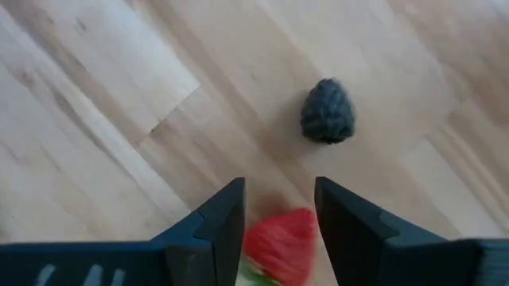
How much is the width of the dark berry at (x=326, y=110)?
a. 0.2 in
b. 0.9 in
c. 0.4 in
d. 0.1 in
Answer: b.
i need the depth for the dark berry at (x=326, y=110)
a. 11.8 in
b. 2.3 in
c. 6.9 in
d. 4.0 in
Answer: d.
